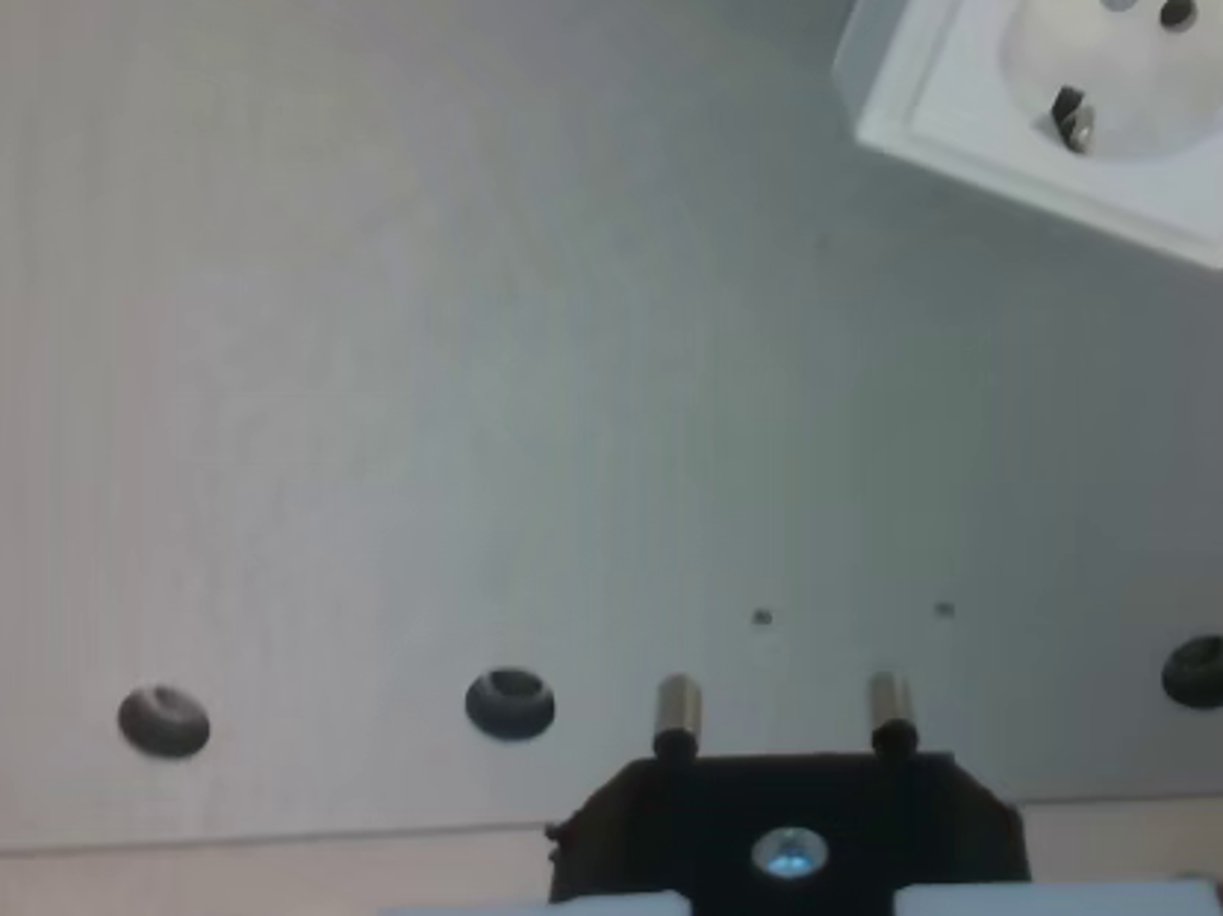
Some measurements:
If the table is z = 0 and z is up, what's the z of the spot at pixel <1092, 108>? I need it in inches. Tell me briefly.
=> It's 1.7 inches up.
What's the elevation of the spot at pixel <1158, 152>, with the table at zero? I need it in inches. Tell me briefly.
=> It's 1.9 inches up.
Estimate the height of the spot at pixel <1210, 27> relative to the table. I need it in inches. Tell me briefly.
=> It's 1.4 inches up.
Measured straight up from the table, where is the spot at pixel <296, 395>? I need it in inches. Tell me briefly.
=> It's 0.0 inches up.
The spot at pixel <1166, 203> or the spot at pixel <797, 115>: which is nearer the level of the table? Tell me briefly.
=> The spot at pixel <797, 115> is lower.
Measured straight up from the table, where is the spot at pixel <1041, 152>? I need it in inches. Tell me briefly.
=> It's 2.0 inches up.
